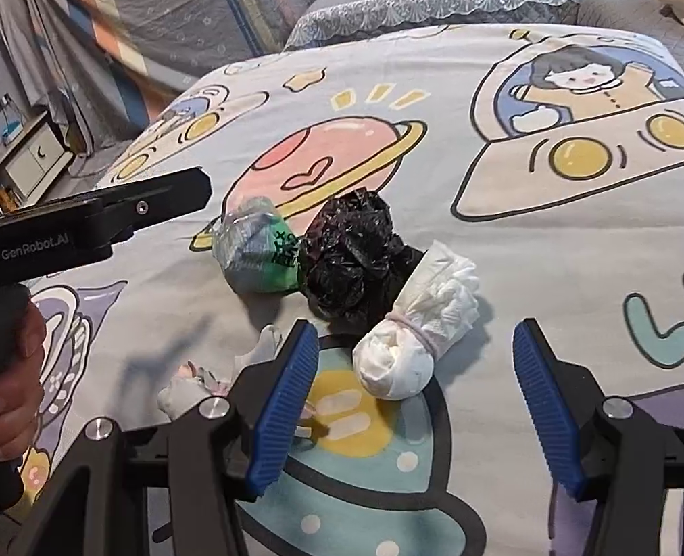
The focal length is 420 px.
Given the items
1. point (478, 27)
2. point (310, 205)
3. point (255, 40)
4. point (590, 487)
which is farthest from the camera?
point (255, 40)

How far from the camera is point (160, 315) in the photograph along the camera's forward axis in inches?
11.50

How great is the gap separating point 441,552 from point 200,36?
2138mm

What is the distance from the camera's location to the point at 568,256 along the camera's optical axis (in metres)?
0.207

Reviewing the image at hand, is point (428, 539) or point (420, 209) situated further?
point (420, 209)

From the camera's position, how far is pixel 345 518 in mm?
167

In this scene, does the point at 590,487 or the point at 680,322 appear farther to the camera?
the point at 680,322

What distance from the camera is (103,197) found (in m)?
0.135

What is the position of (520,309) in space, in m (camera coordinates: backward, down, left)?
(-0.201, 0.018, -0.091)

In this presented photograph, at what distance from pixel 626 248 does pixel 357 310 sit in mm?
154

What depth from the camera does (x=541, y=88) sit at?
309 mm

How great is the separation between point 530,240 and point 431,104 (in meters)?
0.186

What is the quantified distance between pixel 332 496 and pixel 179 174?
159 millimetres

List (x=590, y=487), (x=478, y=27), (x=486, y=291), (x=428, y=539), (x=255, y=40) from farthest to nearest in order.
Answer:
(x=255, y=40)
(x=478, y=27)
(x=486, y=291)
(x=428, y=539)
(x=590, y=487)

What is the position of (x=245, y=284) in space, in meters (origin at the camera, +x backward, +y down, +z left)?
(-0.256, 0.005, 0.060)

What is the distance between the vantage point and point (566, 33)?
0.358m

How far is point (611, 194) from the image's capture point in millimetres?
218

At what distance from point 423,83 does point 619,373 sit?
1.075 feet

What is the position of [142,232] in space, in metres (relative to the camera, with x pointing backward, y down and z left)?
(-0.370, -0.037, 0.196)

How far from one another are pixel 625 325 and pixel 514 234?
3.46 inches

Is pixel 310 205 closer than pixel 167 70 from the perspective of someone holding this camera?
Yes

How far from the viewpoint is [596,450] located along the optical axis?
0.223 feet

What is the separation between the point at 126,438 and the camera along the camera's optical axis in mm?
80
